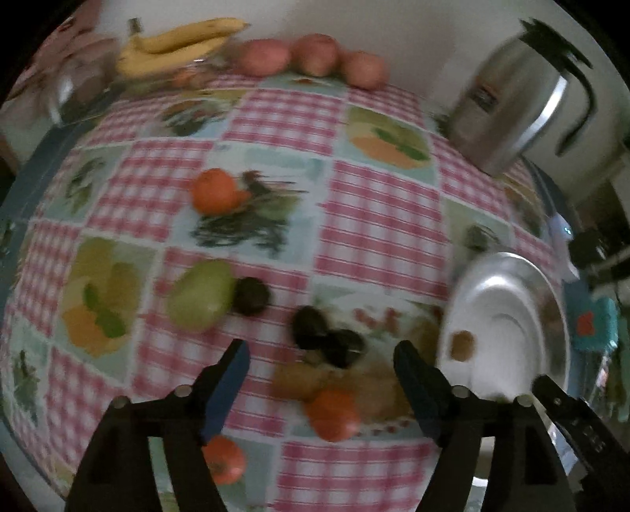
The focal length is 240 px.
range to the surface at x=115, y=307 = 14.6 centimeters
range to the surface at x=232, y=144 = 21.0 centimeters
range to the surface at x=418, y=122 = 27.6 centimeters
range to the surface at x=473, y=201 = 23.9 centimeters
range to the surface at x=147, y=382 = 13.4 centimeters
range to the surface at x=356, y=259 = 19.0 centimeters
